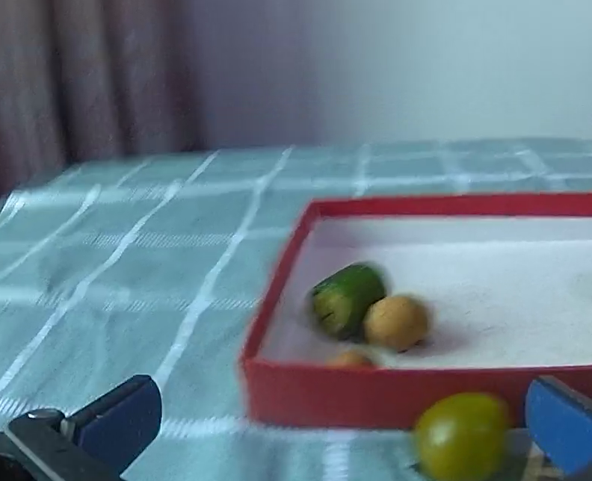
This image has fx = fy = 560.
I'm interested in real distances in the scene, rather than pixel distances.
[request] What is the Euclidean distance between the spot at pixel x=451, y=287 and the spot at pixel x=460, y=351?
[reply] 6.5 centimeters
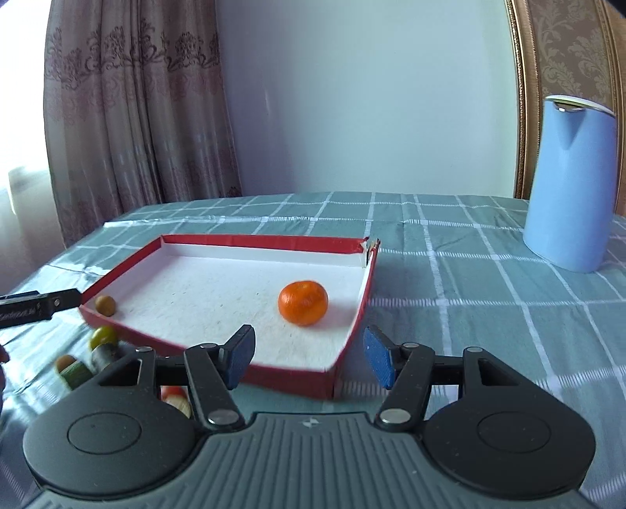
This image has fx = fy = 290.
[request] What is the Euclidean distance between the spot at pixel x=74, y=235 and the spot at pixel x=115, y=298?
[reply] 69.5 centimeters
